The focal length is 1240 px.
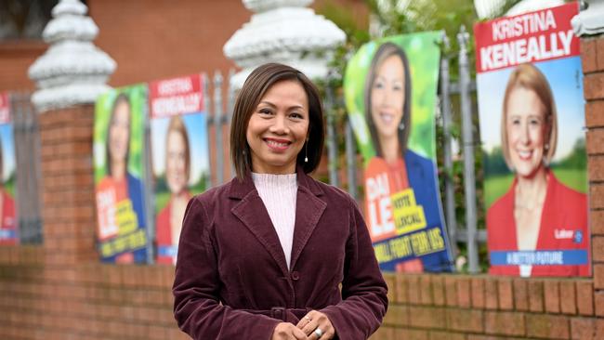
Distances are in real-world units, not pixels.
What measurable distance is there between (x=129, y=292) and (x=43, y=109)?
5.51 feet

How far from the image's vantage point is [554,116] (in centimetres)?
538

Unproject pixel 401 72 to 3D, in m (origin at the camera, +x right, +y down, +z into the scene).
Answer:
(0.50, -0.49, 6.21)

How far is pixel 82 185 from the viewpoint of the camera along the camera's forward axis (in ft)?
29.4

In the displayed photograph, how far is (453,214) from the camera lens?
241 inches

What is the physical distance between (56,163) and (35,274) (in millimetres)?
1021

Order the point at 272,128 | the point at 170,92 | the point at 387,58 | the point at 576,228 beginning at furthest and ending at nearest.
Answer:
the point at 170,92
the point at 387,58
the point at 576,228
the point at 272,128

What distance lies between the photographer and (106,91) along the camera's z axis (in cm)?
895

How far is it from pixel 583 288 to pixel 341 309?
2069 mm

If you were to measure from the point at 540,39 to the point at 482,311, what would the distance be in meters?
1.28

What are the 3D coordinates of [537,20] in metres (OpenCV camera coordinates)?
(1.02, -0.65, 5.39)

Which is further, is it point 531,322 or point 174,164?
point 174,164

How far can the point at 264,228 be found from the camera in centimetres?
344

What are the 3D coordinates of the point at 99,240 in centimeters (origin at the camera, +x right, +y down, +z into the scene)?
(-145, 50, 890)

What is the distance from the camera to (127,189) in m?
8.50

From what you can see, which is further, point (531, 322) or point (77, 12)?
point (77, 12)

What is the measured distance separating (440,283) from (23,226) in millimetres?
4923

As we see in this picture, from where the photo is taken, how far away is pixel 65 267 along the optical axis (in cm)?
913

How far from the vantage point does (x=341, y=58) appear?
6.91 metres

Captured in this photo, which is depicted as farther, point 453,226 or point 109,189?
point 109,189

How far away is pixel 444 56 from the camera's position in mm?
6078

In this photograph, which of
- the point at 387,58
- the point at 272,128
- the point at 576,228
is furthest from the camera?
the point at 387,58

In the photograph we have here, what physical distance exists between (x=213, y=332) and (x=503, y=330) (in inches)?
99.0
